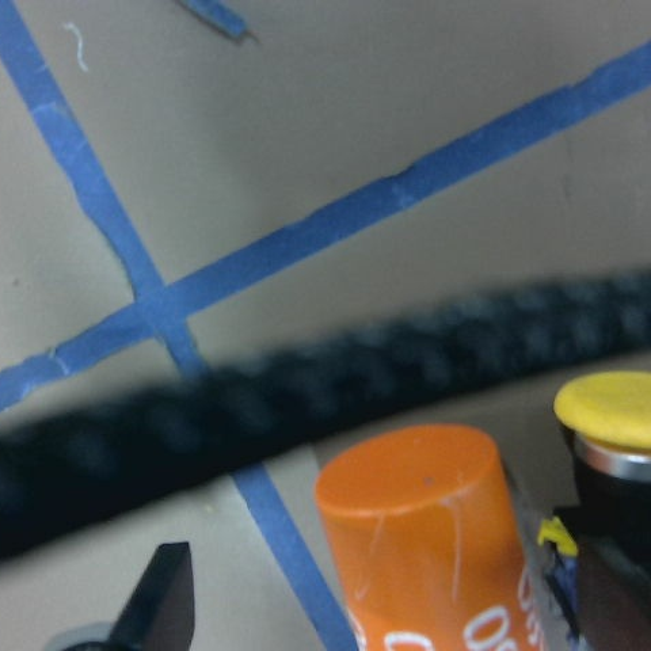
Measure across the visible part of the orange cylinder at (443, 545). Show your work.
Real size: about 4.2 cm
Opposite edges: (338, 571), (515, 529)
Size in pixels = sqrt((515 - 338)^2 + (571 - 529)^2) = 182 px
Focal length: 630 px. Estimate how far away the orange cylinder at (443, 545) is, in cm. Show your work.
Depth = focal length * real size / size in pixels = 630 * 4.2 / 182 = 14.5 cm
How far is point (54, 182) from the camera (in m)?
0.164
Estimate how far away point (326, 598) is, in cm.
18.7
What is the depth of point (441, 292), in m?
0.169
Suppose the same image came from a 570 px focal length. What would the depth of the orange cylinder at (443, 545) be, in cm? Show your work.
Depth = focal length * real size / size in pixels = 570 * 4.2 / 182 = 13.2 cm
